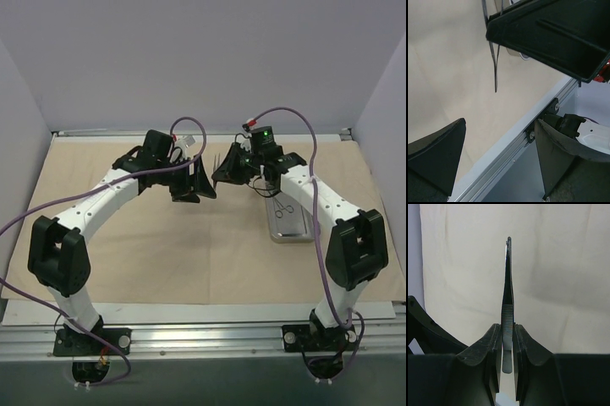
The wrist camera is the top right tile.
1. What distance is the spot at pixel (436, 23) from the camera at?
It's about 0.255 m away.
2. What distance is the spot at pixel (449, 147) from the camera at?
It's about 0.106 m away.
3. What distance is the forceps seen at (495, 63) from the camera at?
It's about 0.363 m away.
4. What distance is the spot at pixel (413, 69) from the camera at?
It's about 0.248 m away.
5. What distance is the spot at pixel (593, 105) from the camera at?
It's about 0.794 m away.
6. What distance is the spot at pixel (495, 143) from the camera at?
It's about 0.438 m away.
